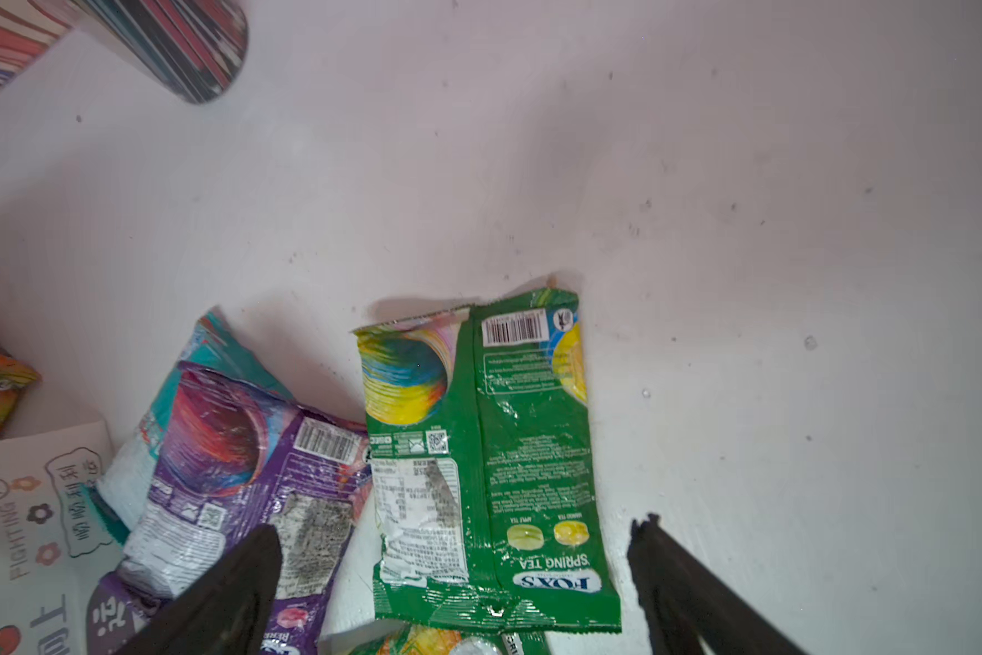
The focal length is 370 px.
**Question:** Numbering them 1 and 2 from the right in this photo, which gets number 1, the green pouch seen at 484,454 or the purple pouch seen at 238,460?
**Answer:** The green pouch.

**Question:** Imagine arms parked at each side of the frame. Which arm, left or right, would need to stretch more to reach the purple pouch seen at 238,460?
**Answer:** Right.

